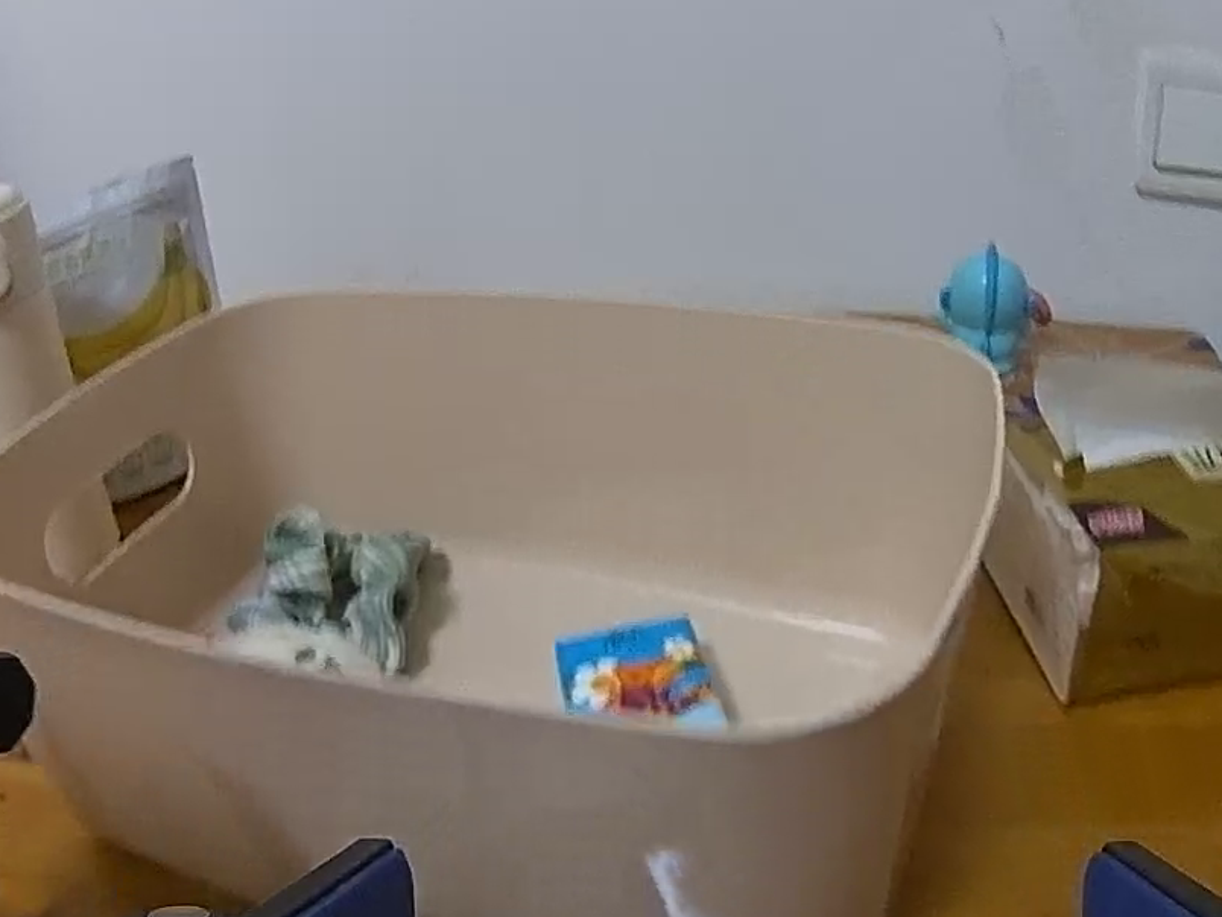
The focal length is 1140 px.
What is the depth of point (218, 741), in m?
0.238
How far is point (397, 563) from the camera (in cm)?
39.7
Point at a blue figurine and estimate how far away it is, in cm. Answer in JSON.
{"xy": [988, 307], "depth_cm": 57.5}
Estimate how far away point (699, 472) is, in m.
0.398
